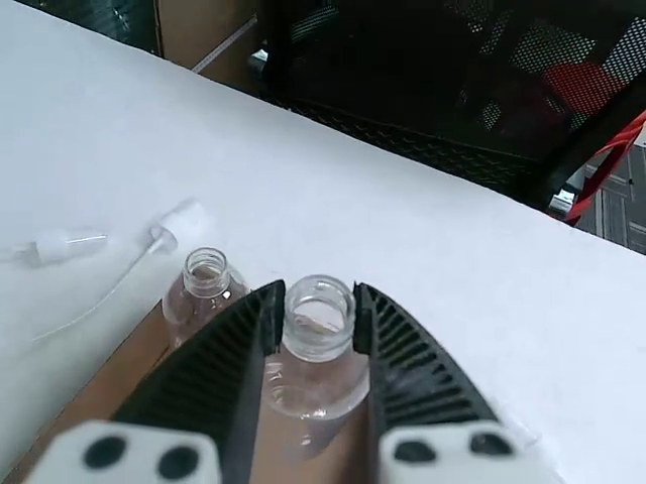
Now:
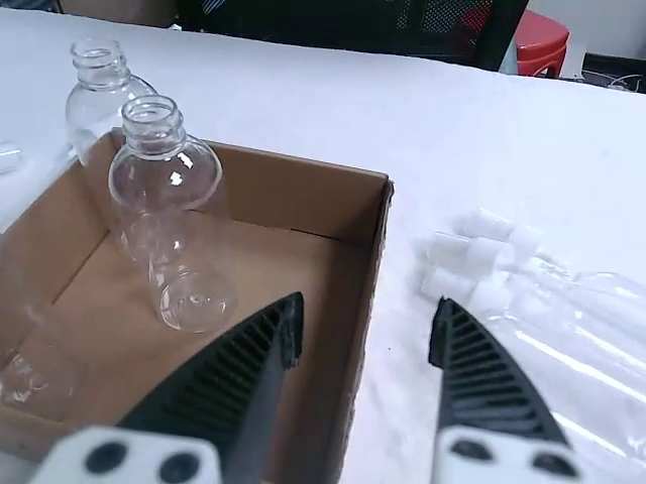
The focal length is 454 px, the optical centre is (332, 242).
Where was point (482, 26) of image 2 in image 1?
[562, 160]
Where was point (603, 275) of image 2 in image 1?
out of view
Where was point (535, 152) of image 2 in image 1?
[581, 347]
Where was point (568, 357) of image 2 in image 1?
out of view
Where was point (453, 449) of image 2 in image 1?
on the gripper
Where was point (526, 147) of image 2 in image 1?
[574, 338]
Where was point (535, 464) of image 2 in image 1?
on the gripper
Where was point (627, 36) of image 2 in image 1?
out of view
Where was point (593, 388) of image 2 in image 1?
out of view
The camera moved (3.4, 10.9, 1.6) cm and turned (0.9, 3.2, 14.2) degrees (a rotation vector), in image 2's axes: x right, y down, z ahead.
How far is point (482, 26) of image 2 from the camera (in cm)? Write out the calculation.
Same point in image 1: (562, 160)
Lens distortion: small
Corrected for the turn = (562, 160) rotated by (-0.9, -3.2, -14.2) degrees = (505, 120)
Parallax in y = 120 - 26 = 94 px
Pixels from centre = 120 - 242 = -122 px
Depth = (focal length × move down - pixels from centre × move ahead) / parallax = (454 × 10.9 - (-122) × 1.6) / 94 = (4948.6 - (-195.2)) / 94 = 5143.8 / 94 = 54.7 cm
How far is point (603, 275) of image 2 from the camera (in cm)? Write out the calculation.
Same point in image 1: out of view, so can't triangulate
Estimated depth ≈ 26.7 cm
